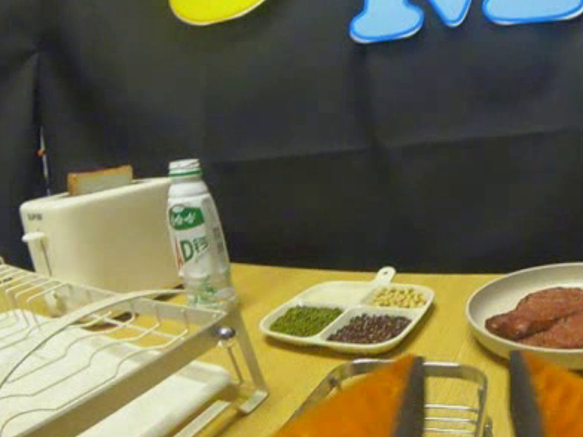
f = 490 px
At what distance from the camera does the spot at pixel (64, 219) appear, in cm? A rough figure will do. 51 cm.
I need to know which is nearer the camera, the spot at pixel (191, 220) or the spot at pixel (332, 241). The spot at pixel (191, 220).
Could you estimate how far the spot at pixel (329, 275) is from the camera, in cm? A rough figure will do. 69 cm.
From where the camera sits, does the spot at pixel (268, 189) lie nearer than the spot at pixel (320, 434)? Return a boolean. False
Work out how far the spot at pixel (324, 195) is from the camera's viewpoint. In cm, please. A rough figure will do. 76 cm.
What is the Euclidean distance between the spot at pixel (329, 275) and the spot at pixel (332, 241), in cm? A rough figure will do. 9 cm.
